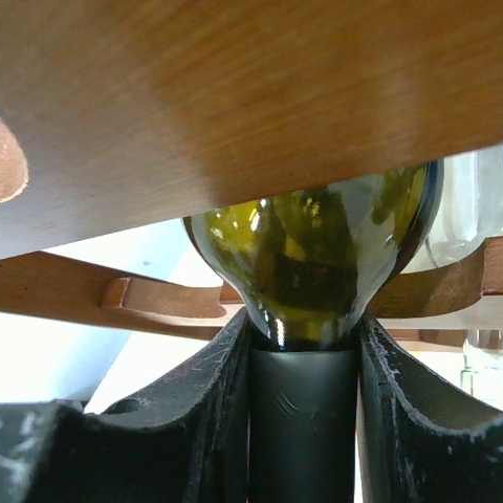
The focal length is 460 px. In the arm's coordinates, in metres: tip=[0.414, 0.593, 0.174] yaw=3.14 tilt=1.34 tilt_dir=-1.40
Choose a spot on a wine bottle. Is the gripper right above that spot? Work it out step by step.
Wine bottle: at (306, 246)
Where the gripper would land: (308, 317)
Gap right in the image ≈ 0.037 m
Gap up in the image ≈ -0.003 m
Image right, in the arm's axes = (cos(yaw), sin(yaw)) = (cos(3.14), sin(3.14)) = (-1.000, 0.002)
Image up, in the arm's axes = (-sin(yaw), cos(yaw)) = (-0.002, -1.000)
Move = gap right × image right + gap up × image up = 0.037 × (-1.000, 0.002) + (-0.003) × (-0.002, -1.000) = (-0.037, 0.003) m
New position = tip + move = (0.414, 0.593) + (-0.037, 0.003) = (0.377, 0.596) m
Length of the move = √((-0.037)² + 0.003²) = 0.037 m
Lined up (within 0.02 m)? 0.037 ≥ 0.02, so no
